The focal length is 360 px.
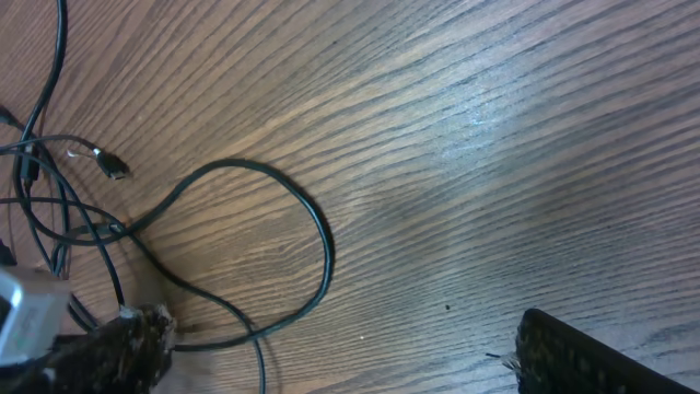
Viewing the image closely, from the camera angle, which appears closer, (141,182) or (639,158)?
(639,158)

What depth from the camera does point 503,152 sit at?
6.55 inches

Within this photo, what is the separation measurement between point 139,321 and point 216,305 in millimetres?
192

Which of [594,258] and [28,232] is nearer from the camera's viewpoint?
[594,258]

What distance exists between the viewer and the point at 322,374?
23.2 cm

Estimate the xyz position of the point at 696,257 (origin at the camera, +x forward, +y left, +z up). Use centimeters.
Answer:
(14.4, -14.3, -2.5)

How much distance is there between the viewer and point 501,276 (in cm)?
17.6

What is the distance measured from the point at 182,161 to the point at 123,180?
0.068 meters

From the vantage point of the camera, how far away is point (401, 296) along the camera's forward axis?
0.200 m

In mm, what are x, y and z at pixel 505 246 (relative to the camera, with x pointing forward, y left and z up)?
(173, -78, -25)

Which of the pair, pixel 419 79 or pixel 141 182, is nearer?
pixel 419 79

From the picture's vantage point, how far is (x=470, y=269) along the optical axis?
0.182m

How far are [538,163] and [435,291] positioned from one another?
8.3 cm

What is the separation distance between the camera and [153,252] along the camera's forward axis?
279mm

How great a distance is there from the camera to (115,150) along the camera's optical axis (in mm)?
277

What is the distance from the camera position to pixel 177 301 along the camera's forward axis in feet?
0.908

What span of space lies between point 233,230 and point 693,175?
240 mm
